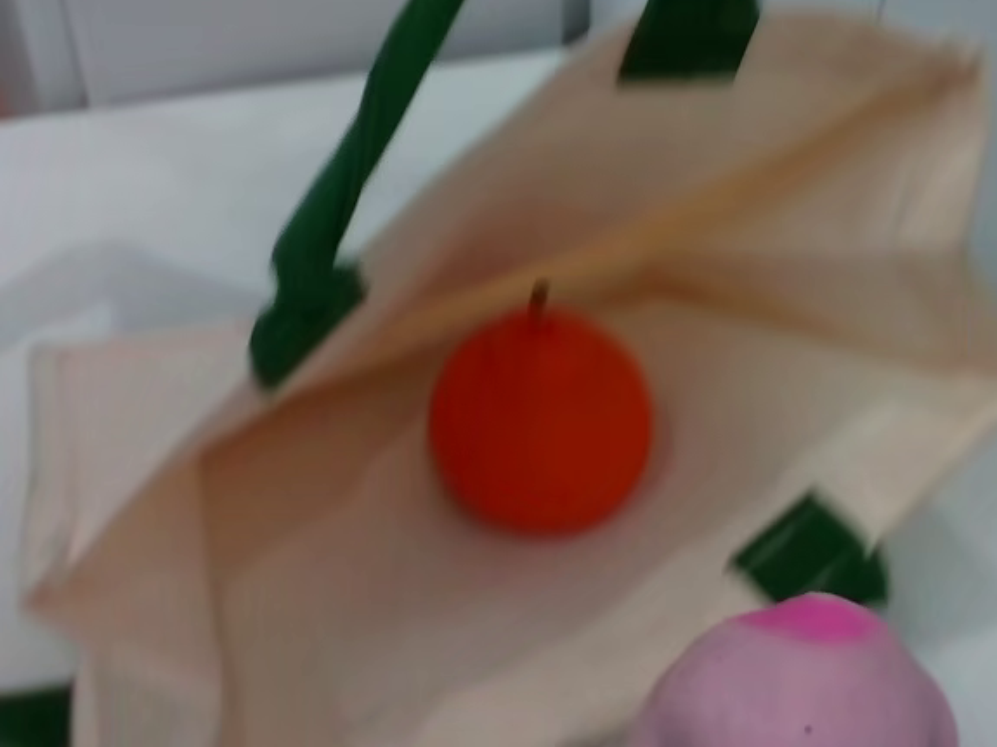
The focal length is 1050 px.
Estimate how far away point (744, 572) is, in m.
0.373
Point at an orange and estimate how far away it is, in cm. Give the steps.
Location: (540, 420)
Endpoints: (460, 345), (621, 505)
Size in the image = sqrt((621 - 460)^2 + (505 - 345)^2) = 227 px
Actual size: about 8.5 cm
Depth = focal length * actual size / size in the image = 1050 * 8.5 / 227 = 39.3 cm
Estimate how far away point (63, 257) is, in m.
0.580
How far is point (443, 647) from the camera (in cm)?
36.0
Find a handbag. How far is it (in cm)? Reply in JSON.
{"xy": [814, 175], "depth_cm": 39.3}
